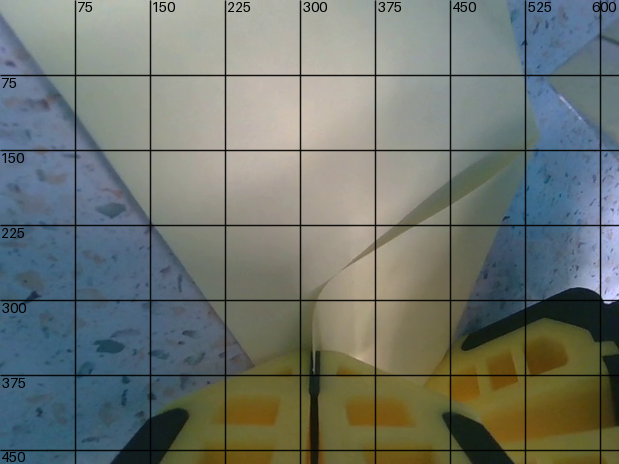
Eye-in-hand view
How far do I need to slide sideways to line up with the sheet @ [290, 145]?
0.5 cm left.
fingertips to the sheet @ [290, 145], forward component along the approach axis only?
Around 1.0 cm.
